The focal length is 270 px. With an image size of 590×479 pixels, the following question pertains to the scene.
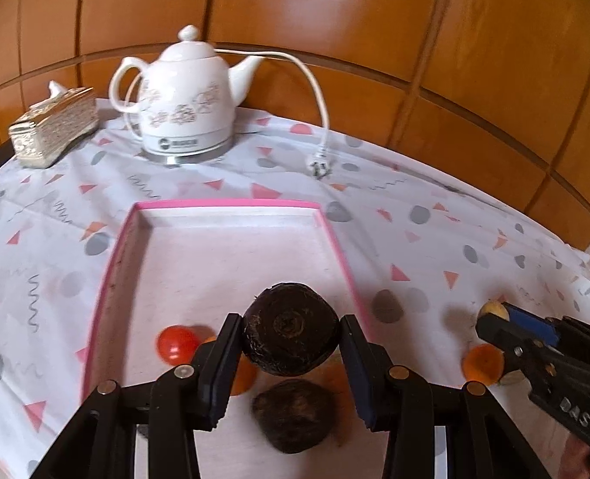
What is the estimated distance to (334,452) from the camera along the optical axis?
12.9 cm

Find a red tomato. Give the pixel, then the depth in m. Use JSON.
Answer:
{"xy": [176, 343], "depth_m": 0.145}

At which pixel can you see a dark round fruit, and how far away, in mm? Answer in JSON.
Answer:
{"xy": [290, 329], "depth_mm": 103}

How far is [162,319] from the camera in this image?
6.93 inches

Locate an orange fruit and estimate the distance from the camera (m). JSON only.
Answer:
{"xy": [245, 377], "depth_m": 0.140}

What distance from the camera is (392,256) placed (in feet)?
0.931

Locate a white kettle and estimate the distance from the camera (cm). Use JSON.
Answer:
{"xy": [186, 94], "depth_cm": 28.3}

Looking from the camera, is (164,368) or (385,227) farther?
(385,227)

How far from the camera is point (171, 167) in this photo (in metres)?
0.333

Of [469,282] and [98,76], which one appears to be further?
[98,76]

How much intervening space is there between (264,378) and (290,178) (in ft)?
0.748

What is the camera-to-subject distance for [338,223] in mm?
279

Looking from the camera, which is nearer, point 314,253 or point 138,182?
point 314,253

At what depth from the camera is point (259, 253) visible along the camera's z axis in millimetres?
243

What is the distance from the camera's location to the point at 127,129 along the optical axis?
400 millimetres

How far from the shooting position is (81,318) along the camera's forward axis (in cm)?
15.8

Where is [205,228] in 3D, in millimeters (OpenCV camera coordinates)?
(-88, -11, 252)

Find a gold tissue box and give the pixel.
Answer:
[53,125]

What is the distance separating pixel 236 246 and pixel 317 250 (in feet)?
0.251

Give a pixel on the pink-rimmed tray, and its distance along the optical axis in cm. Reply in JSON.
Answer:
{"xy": [223, 206], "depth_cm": 24.9}

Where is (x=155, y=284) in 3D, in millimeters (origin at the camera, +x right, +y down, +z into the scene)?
(-114, 36, 196)

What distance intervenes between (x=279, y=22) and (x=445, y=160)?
15.50 inches

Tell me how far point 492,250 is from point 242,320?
0.411 metres
